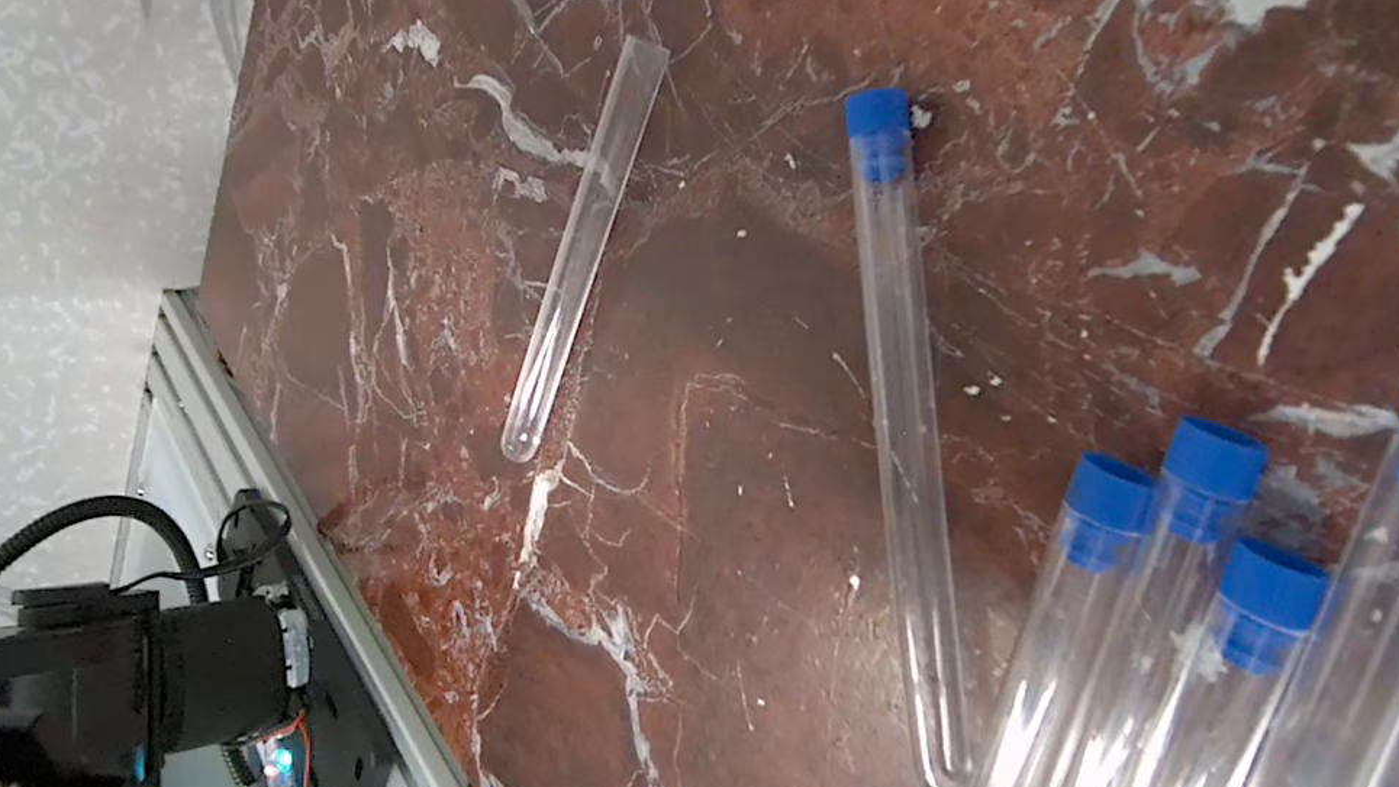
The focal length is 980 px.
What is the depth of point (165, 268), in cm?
70.6
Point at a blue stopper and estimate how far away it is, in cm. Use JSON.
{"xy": [1277, 586], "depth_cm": 17.5}
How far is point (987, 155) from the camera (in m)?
0.235
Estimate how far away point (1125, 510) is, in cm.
19.6
